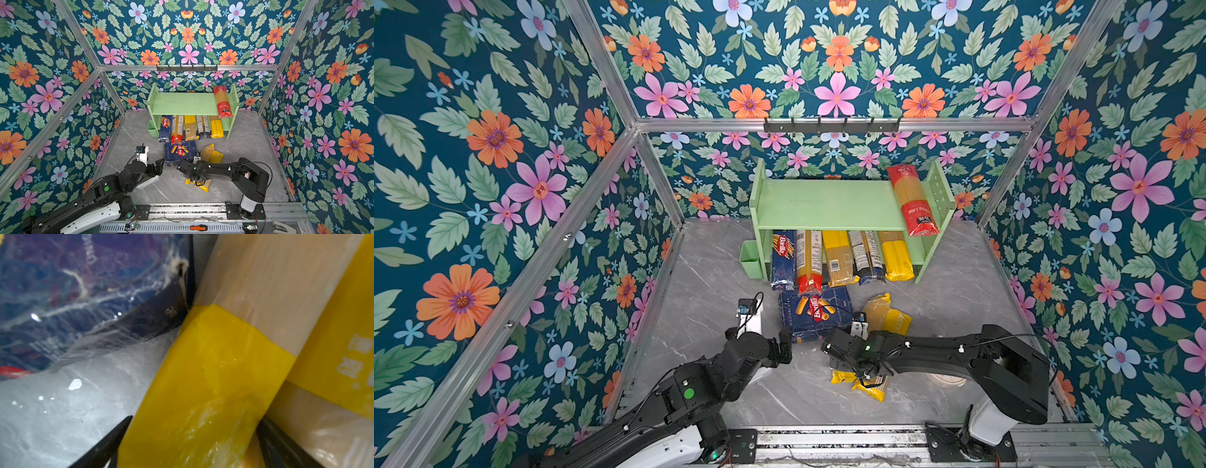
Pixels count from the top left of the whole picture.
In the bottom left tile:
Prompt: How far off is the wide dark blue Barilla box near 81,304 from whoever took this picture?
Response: 5.0 centimeters from the camera.

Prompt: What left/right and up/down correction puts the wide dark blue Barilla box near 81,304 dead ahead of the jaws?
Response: Move 4.3 centimeters left and 7.8 centimeters up.

